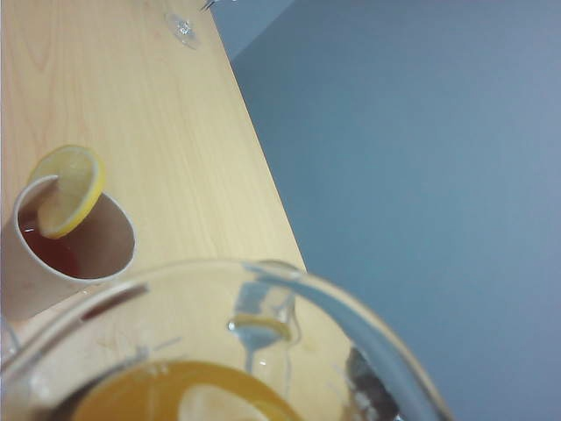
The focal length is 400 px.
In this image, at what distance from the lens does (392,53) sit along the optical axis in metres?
1.760

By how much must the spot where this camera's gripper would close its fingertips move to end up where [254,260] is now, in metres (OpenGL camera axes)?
(-0.033, -0.031, -0.441)

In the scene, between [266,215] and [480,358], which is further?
[480,358]

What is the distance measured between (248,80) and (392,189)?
1.229m

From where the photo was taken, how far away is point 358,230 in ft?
5.617

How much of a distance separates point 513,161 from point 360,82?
77.4 centimetres

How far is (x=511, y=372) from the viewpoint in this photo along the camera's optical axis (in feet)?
4.099

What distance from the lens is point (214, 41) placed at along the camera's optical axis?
32.09 inches

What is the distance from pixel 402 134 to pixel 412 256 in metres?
0.503

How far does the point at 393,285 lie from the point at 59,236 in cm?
145.4

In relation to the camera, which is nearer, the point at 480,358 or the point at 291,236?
the point at 291,236

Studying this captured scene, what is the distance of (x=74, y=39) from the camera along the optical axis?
482mm

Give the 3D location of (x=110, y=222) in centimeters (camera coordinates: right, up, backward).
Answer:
(-12.3, -0.9, -27.9)

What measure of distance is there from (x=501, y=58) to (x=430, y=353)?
3.579 feet

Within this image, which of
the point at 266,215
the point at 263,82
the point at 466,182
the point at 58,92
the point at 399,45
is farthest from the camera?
the point at 263,82

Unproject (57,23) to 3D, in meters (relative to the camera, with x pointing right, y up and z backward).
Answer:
(-0.270, 0.220, -0.472)

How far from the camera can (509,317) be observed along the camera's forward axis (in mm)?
1281

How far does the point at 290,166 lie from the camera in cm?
203.9

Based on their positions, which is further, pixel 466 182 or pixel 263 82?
pixel 263 82

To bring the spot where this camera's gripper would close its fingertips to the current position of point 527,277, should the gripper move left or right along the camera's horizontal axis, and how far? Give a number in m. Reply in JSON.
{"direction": "right", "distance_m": 0.776}

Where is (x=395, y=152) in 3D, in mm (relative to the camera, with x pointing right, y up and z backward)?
(457, 237, -1654)

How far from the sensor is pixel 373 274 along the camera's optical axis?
1.630m

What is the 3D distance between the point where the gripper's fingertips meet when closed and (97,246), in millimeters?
228

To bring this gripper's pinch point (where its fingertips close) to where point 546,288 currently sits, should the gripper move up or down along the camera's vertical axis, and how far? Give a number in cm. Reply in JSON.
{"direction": "down", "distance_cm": 20.8}

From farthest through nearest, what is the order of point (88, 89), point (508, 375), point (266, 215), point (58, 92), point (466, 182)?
point (466, 182)
point (508, 375)
point (266, 215)
point (88, 89)
point (58, 92)

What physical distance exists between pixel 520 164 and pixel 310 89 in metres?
1.072

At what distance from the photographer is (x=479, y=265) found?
1368 mm
